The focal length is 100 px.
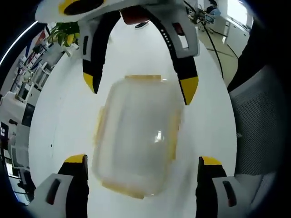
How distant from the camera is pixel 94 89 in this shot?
11.8cm

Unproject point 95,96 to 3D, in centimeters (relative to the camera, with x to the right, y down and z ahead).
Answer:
(-14.1, -4.5, 25.0)

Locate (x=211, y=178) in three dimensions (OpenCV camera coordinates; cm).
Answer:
(5.7, 5.6, 5.0)

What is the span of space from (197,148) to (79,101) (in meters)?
0.346

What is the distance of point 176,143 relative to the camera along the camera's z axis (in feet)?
0.558

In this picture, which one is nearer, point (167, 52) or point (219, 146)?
point (219, 146)

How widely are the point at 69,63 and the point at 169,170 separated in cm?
74.6

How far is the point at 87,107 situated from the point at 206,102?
0.307m

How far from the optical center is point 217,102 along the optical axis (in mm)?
179

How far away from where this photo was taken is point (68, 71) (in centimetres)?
37.6

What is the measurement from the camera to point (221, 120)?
16.4 cm

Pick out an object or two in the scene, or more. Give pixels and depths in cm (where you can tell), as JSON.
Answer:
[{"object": "white table", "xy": [209, 118], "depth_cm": 17.2}, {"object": "clear container", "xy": [136, 136]}]

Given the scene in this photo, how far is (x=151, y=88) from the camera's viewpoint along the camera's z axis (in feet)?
0.732

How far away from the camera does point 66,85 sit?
325 mm

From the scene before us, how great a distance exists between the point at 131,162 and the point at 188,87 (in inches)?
6.49

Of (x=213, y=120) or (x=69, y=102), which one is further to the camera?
(x=69, y=102)

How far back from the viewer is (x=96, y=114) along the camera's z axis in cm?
22.7
